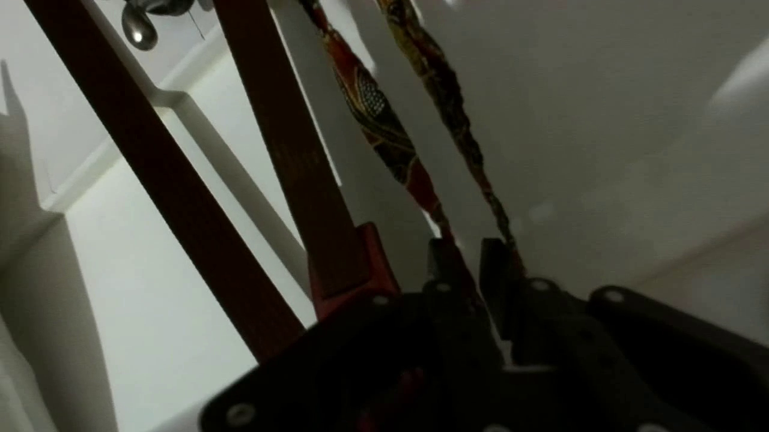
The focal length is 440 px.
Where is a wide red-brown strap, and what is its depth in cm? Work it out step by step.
Location: (265, 321)
Opposite edges: (141, 183), (183, 154)
Span in the image = √((183 - 141)² + (183 - 154)²) = 51 px
Physical span ≈ 2.5 cm
Depth = focal length · physical span / span in the image = 440 · 2.5 / 51 = 21.6 cm
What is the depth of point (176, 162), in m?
0.234
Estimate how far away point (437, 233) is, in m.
0.210
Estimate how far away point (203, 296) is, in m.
0.268
